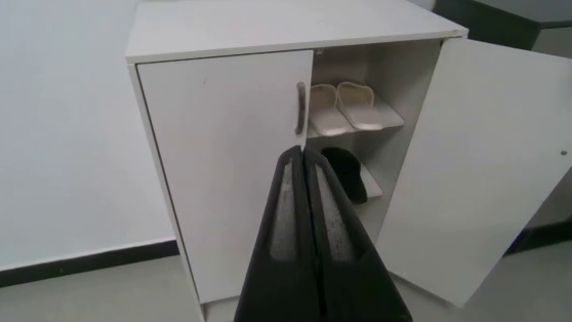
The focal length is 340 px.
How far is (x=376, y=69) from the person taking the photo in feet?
2.702

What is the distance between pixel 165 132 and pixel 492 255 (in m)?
0.734

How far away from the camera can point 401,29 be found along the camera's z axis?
0.533m

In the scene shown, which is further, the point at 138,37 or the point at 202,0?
the point at 202,0

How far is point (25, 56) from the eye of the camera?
647 mm

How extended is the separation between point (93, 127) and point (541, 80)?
87.5 cm

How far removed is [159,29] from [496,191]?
67.7 cm

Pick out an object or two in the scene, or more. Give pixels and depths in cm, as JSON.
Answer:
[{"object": "cabinet", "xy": [225, 159], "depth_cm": 57.1}]

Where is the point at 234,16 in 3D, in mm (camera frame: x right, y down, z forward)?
(-87, -238, 564)

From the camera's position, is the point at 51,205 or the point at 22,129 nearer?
the point at 22,129

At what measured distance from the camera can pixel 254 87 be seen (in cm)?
50.6

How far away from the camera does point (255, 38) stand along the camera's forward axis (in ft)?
1.593

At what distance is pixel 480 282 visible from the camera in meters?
0.813

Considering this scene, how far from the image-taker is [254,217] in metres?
0.688

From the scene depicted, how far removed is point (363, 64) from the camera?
0.872 metres

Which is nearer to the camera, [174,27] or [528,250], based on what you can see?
[174,27]

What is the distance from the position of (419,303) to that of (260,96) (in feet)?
2.911

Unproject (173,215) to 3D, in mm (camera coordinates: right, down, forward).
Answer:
(-207, 101, 609)
